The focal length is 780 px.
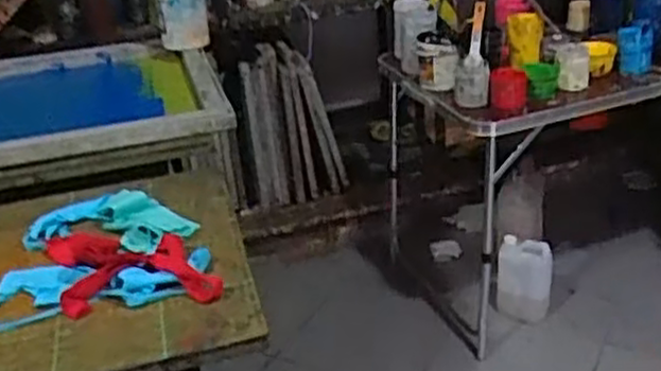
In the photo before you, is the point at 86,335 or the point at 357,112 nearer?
the point at 86,335

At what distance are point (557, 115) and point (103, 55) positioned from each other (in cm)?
95.4

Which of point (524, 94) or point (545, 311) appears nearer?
point (524, 94)

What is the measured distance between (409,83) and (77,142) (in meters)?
0.93

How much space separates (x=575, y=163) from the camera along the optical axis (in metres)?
2.49

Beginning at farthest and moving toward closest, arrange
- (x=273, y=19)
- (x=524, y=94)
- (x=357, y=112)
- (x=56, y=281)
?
(x=357, y=112) > (x=273, y=19) > (x=524, y=94) > (x=56, y=281)

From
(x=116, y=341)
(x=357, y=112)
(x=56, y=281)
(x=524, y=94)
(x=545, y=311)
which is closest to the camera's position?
(x=116, y=341)

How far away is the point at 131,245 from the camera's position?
927 millimetres

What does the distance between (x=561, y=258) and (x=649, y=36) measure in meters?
0.68

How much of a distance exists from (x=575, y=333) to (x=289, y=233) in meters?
0.90

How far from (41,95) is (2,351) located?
0.81 metres

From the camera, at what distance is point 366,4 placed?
2.37 metres

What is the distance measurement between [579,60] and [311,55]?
1.05 m

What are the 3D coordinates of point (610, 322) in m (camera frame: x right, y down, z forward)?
(0.749, 0.365, 2.046)

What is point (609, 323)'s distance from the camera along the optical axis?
2.04 m

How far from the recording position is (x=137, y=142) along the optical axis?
1.16 metres

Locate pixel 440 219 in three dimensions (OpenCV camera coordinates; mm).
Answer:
(343, 105, 2384)

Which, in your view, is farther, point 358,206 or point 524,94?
point 358,206

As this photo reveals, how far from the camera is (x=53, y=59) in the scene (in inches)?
59.21

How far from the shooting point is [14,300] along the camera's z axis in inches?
33.30

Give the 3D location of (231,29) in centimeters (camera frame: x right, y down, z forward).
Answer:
(-29.1, -47.0, 234.9)

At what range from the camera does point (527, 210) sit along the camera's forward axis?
250.0 cm

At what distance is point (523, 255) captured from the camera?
1998 millimetres
